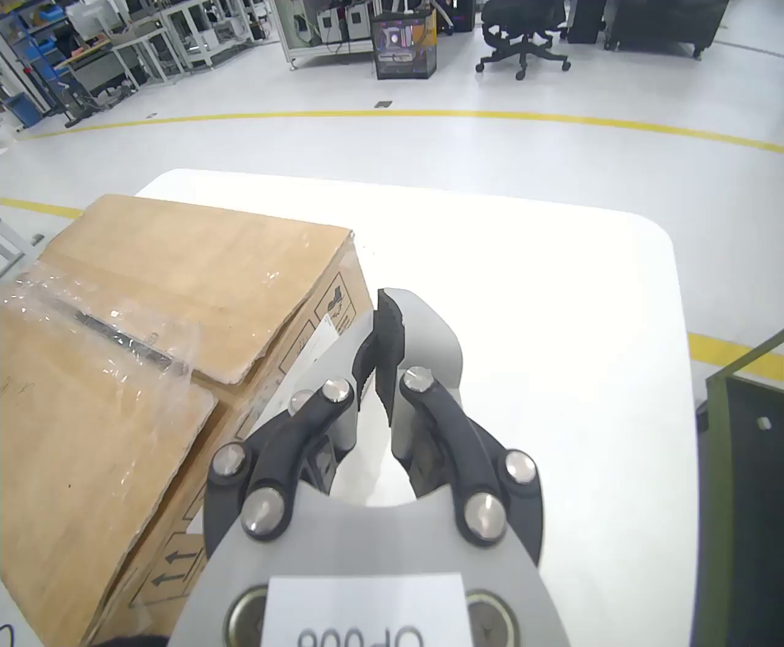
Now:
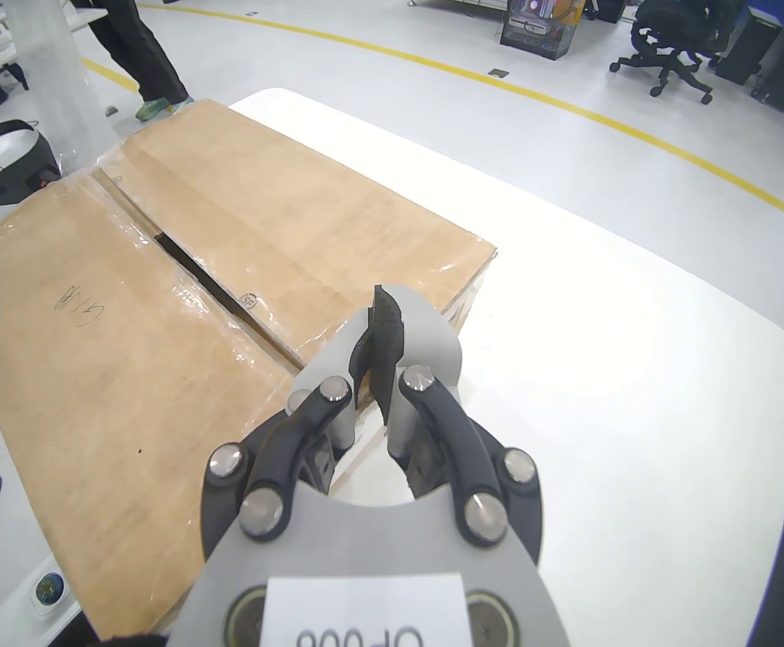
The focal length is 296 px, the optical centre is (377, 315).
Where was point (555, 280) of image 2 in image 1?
[428, 242]
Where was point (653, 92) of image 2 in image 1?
[518, 76]
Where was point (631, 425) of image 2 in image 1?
[515, 329]
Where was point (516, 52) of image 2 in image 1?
[393, 82]
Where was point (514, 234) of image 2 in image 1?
[389, 220]
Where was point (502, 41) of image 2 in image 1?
[379, 77]
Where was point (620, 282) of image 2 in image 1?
[481, 226]
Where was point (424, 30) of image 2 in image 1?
[310, 87]
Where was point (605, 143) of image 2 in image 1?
[491, 132]
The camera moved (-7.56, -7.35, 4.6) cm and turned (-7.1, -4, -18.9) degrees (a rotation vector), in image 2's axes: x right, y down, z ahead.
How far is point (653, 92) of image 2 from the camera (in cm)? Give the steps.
Same point in image 1: (518, 76)
Lens distortion: too large to triangulate
Estimated depth ~ 166.1 cm
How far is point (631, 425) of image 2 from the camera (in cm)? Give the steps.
Same point in image 1: (515, 329)
Lens distortion: too large to triangulate
Estimated depth ~ 25.6 cm
